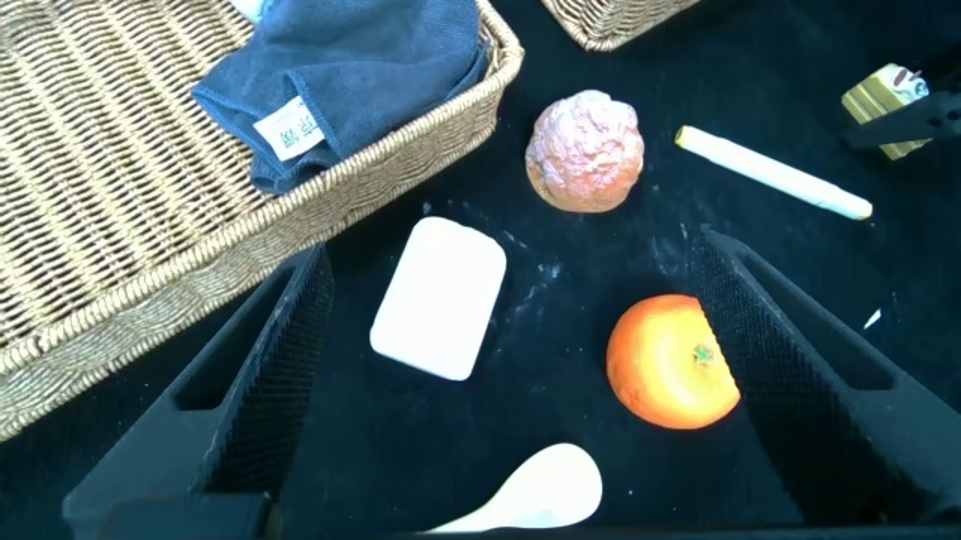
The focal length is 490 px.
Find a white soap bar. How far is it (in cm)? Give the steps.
Location: (436, 309)
Opposite edges: (415, 367), (467, 228)
Span in pixels = sqrt((467 - 415)^2 + (367 - 228)^2) = 148 px
Real span: about 8.4 cm
Distance from the camera = focal length * real span / span in pixels = 490 * 8.4 / 148 = 27.8 cm
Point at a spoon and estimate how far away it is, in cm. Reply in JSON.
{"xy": [548, 495], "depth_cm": 26.2}
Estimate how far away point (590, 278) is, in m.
0.313
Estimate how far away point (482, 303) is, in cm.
27.5
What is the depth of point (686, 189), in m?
0.346
